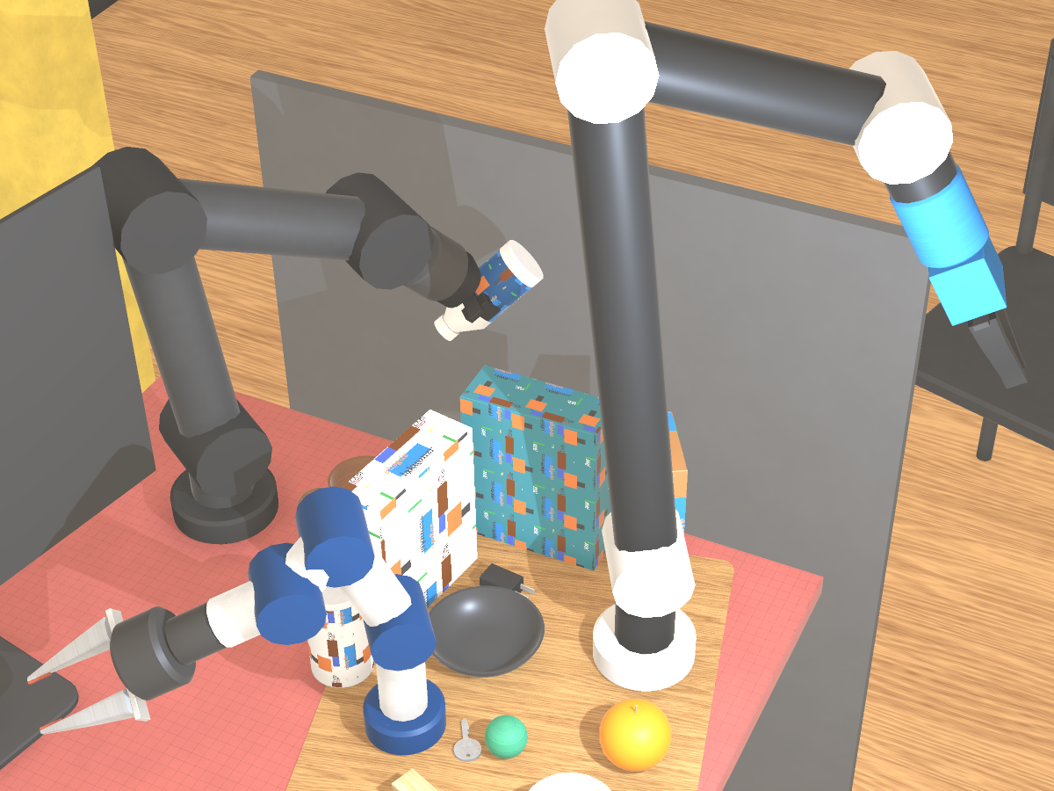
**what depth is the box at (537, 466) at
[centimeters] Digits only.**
197

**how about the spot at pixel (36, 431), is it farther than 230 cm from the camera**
No

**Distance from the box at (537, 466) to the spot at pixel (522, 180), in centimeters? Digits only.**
43

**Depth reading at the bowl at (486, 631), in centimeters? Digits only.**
196

